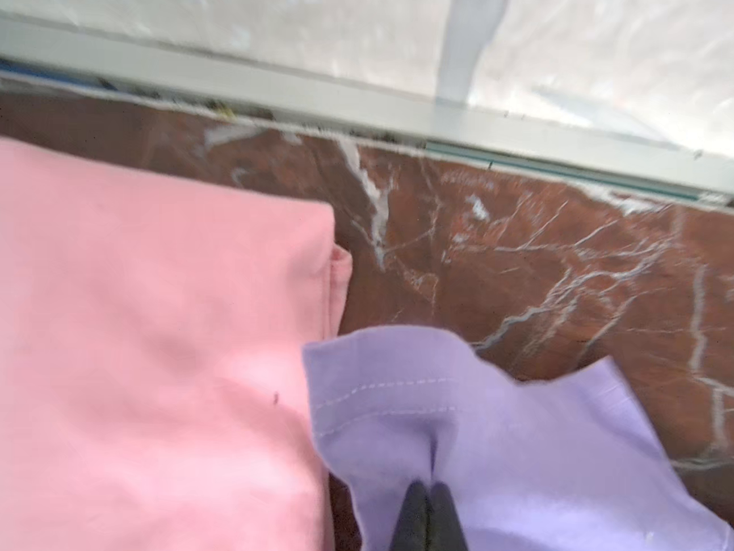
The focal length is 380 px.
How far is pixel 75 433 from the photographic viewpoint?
0.13m

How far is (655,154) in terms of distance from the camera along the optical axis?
20.4cm

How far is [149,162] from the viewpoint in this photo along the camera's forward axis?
8.28 inches

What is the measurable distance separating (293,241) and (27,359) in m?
0.09

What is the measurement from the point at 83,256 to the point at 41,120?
12.7 cm

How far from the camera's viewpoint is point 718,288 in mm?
175

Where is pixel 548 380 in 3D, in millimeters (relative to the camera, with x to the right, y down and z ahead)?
(91, 49, 177)

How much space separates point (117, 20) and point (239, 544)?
0.25 meters

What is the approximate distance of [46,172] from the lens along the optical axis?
5.34 inches

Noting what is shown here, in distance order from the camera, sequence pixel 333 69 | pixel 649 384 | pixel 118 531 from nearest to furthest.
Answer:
pixel 118 531 < pixel 649 384 < pixel 333 69

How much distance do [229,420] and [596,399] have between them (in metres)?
0.16

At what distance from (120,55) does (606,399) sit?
0.31 metres

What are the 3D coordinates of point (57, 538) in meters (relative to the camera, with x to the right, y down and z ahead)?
(-0.092, 0.075, 0.131)

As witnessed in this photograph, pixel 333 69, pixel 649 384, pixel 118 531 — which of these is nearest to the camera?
pixel 118 531

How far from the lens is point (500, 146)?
0.21 metres

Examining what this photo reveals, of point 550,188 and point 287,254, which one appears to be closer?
point 287,254

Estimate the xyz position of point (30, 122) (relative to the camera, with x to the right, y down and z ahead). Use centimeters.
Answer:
(-16.0, -6.9, 21.9)

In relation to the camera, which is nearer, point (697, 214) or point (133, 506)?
point (133, 506)

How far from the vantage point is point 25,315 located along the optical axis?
5.21 inches

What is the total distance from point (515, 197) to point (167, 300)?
0.16 metres

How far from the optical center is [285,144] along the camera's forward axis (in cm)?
20.7

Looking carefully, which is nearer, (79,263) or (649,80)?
(79,263)

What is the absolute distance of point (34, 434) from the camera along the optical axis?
13.1cm
